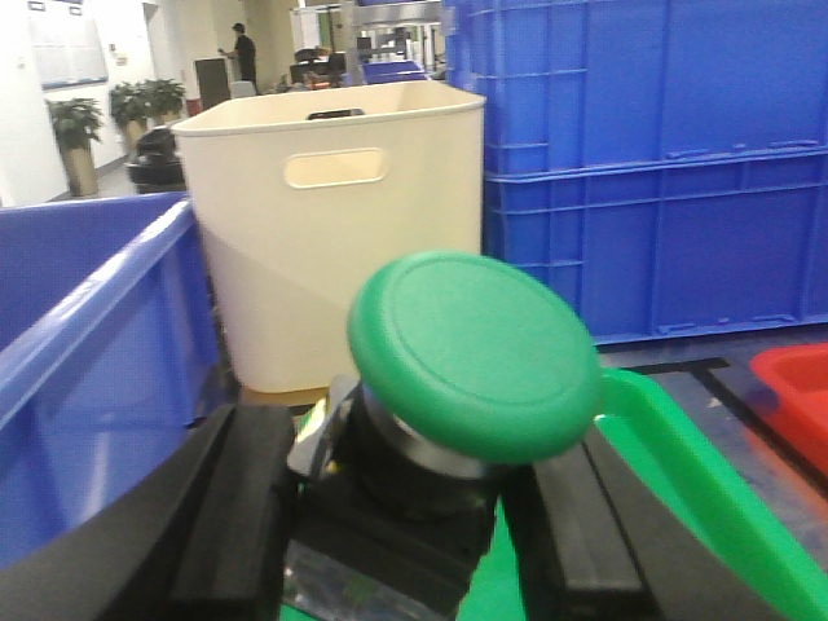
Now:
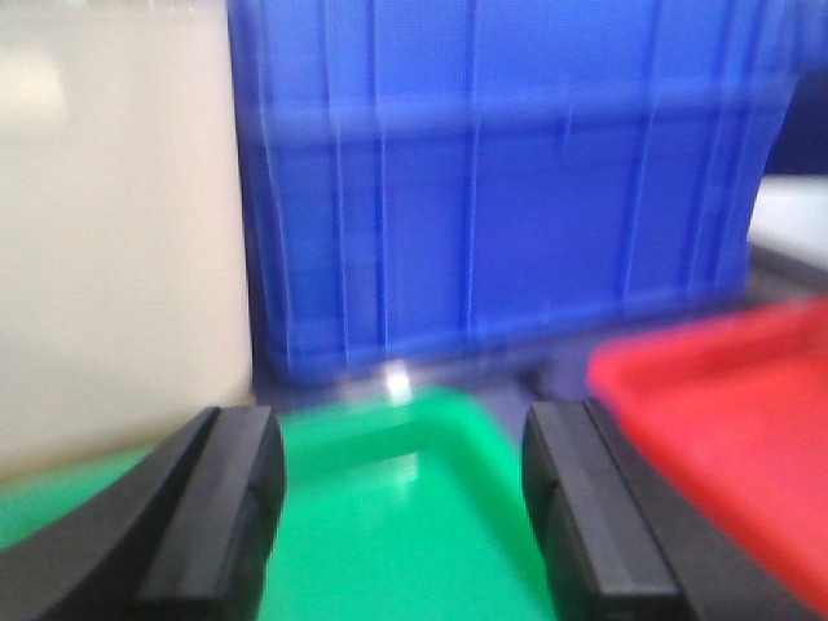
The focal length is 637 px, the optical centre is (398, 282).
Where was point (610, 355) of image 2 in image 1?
[771, 352]
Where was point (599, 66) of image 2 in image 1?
[778, 116]
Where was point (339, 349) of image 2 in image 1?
hidden
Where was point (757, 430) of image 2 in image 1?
out of view
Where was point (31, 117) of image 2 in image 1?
[367, 166]
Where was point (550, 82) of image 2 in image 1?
[732, 129]
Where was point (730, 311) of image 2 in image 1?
out of view
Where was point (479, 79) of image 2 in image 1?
[669, 129]
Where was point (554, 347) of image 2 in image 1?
[728, 347]
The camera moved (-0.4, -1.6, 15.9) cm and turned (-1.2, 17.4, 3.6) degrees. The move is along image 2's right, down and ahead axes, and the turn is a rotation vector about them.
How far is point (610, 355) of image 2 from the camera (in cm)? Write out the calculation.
In image 1: (771, 352)
Lens distortion: small
Without the rotation = (771, 352) rotated by (1.2, -17.4, -3.6) degrees = (547, 316)
Parallax in x = 547 - 610 = -63 px
Pixels from centre = 547 - 398 = 149 px
Depth = (focal length * move right - pixels from centre * move ahead) / parallax = (637 * (-0.4) - 149 * 15.9) / (-63) = (-254.8 - 2369.1) / (-63) = -2623.9 / (-63) = 41.6 cm
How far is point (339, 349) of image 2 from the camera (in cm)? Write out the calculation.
In image 1: hidden, so can't triangulate
Depth by eye: about 43.9 cm
